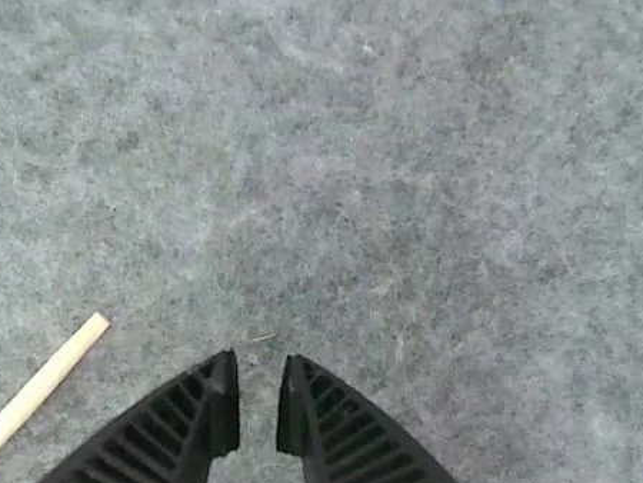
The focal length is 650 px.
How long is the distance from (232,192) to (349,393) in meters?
0.06

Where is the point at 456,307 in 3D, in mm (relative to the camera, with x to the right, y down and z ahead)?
(31, 15, 152)

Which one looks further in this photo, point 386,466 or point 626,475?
point 626,475

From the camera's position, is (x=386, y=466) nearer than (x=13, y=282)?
Yes

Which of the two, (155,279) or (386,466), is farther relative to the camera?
(155,279)

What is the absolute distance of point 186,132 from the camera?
0.506ft

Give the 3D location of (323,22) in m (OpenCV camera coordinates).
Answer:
(0.000, -0.053, 0.160)

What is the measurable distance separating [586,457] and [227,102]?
0.12 metres

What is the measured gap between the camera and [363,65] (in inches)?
6.26

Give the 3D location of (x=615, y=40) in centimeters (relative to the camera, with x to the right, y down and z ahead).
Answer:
(7.0, -4.8, 16.4)

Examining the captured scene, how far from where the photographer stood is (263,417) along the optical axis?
14.5cm

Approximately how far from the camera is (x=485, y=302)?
0.500ft

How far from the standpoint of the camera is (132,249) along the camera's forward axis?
14.9 centimetres

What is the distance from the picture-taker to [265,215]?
152 mm

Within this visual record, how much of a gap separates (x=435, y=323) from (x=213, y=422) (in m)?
0.06

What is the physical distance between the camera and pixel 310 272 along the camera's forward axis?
0.15 metres

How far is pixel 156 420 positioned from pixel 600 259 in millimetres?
108

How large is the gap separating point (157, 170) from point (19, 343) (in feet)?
0.17

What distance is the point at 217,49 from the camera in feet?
0.52

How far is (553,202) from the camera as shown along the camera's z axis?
0.516 ft

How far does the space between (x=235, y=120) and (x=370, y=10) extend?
0.139ft
